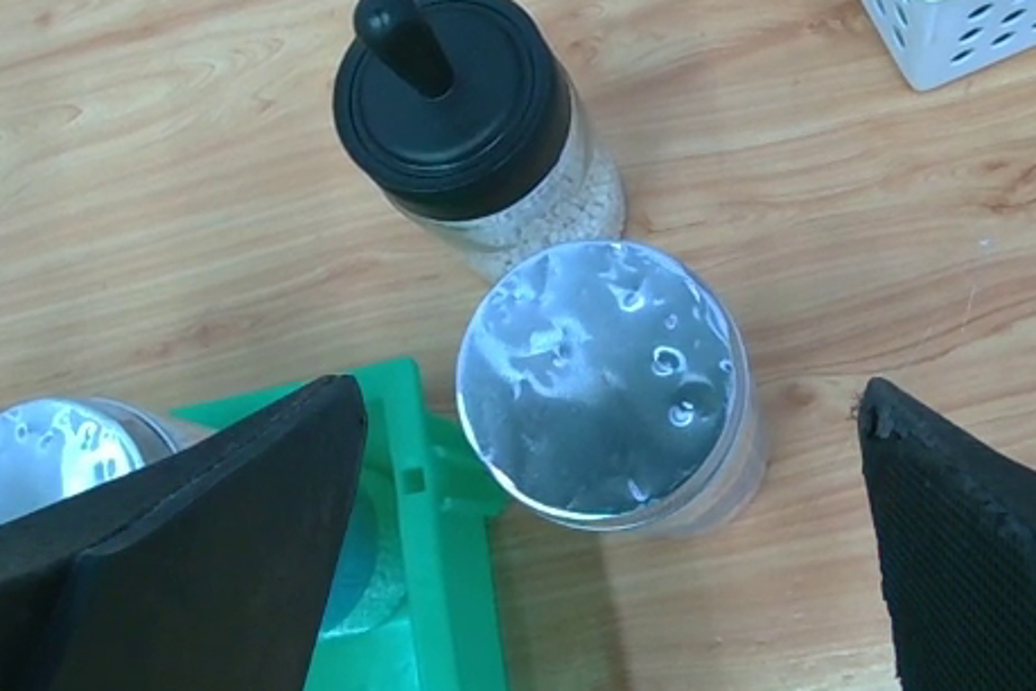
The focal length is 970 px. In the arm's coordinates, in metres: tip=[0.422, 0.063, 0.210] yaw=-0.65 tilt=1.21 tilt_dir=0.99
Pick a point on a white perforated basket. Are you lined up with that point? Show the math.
White perforated basket: pixel (955, 23)
Going straight down, the gripper lands at: (643, 444)
Gap right in the picture ≈ 0.083 m
Gap up in the picture ≈ 0.142 m
Picture right, in the arm's axes = (cos(yaw), sin(yaw)) = (cos(-0.65), sin(-0.65)) = (0.796, -0.605)
Picture up, in the arm's axes = (-sin(yaw), cos(yaw)) = (0.605, 0.796)
Move = gap right × picture right + gap up × picture up = 0.083 × (0.796, -0.605) + 0.142 × (0.605, 0.796) = (0.152, 0.063) m
Goal = tip + move = (0.422, 0.063) + (0.152, 0.063) = (0.574, 0.126) m
Length of the move = √(0.152² + 0.063²) = 0.165 m
Lined up (within 0.02 m)? 0.165 ≥ 0.02, so no
